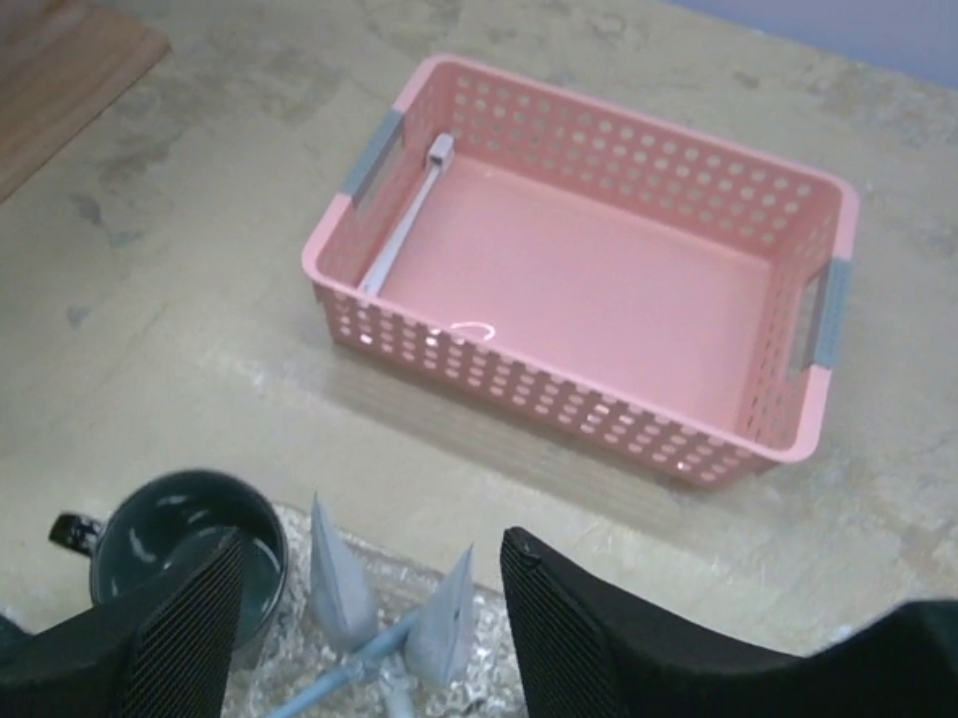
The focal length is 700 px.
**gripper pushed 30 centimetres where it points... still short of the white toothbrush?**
Yep

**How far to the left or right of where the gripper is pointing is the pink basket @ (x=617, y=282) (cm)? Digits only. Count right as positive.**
+17.2

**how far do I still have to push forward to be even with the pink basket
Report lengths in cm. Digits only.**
32.4

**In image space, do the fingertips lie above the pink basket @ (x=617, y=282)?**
Nope

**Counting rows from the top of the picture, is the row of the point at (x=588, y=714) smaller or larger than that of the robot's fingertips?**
Larger

